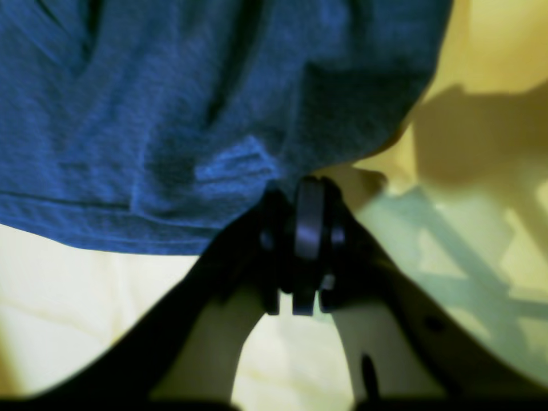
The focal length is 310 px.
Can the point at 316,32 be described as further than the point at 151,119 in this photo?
No

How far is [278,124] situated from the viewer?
12.1cm

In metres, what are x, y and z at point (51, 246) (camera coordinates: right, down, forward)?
(-0.168, 0.031, 0.246)

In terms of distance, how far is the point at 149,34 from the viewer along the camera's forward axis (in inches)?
5.88

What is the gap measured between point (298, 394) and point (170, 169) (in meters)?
0.141

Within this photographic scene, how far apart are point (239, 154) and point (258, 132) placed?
0.014m

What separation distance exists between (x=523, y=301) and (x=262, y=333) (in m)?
0.126

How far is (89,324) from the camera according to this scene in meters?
0.255

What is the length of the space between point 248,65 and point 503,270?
0.127 metres

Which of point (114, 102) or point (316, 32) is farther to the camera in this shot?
point (114, 102)

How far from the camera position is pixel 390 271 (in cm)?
7.3

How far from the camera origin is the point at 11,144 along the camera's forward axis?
227 mm

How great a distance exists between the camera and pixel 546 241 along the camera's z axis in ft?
0.338

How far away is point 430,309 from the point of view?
6.2cm

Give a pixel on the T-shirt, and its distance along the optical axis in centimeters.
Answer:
(153,115), 15.8 centimeters

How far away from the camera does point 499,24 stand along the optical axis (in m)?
0.091

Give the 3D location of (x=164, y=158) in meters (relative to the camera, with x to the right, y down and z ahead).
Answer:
(-0.051, -0.022, 0.150)

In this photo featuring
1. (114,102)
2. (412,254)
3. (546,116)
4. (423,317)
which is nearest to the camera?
(423,317)
